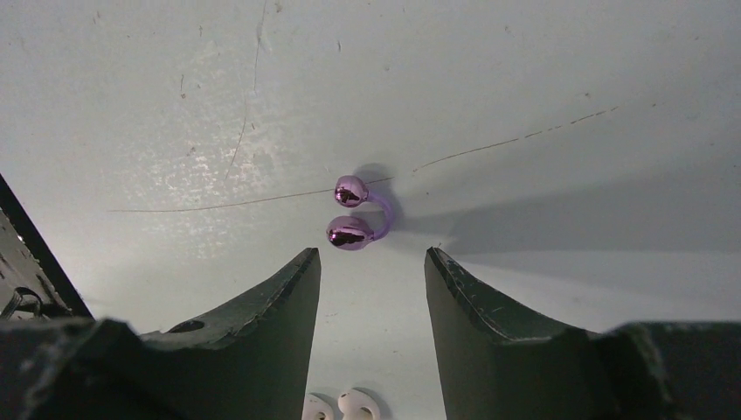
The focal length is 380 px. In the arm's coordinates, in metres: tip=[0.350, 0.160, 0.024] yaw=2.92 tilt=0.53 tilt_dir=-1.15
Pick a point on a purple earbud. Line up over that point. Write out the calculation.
Purple earbud: at (350, 234)
Going straight down, the gripper lands at: (381, 241)
Gap right in the image ~ -0.011 m
Gap up in the image ~ 0.005 m
Image right, in the arm's axes = (cos(yaw), sin(yaw)) = (cos(2.92), sin(2.92)) = (-0.976, 0.220)
Image up, in the arm's axes = (-sin(yaw), cos(yaw)) = (-0.220, -0.976)
Move = gap right * image right + gap up * image up = -0.011 * (-0.976, 0.220) + 0.005 * (-0.220, -0.976) = (0.010, -0.007) m
Target = tip + move = (0.350, 0.160) + (0.010, -0.007) = (0.360, 0.153) m
Distance to move = sqrt(0.010**2 + (-0.007)**2) = 0.012 m
Lined up before moving (within 0.02 m)? 0.012 < 0.02, so yes
